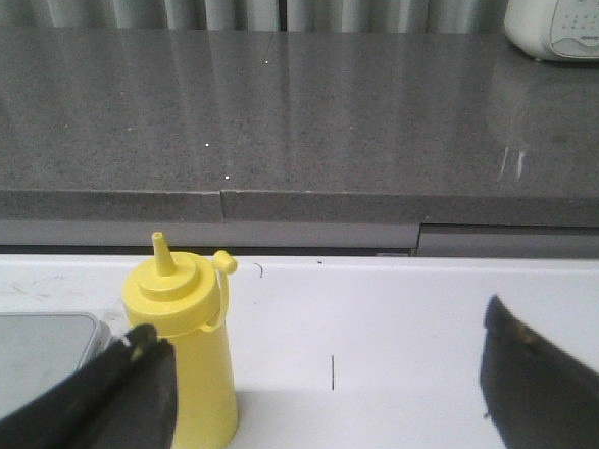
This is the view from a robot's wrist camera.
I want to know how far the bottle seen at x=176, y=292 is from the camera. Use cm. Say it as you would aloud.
Thirty-one centimetres.
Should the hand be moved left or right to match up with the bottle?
Left.
